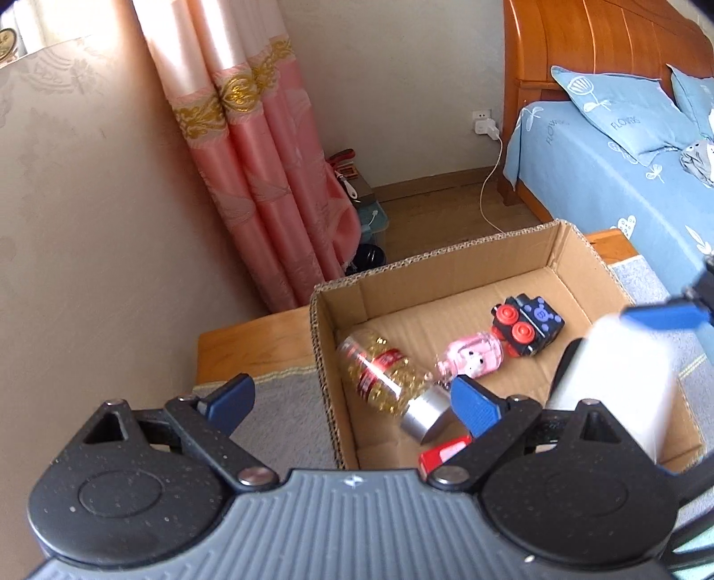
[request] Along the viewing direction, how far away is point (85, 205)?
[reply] Depth: 0.211 metres.
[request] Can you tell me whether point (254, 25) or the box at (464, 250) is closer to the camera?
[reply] The box at (464, 250) is the nearer one.
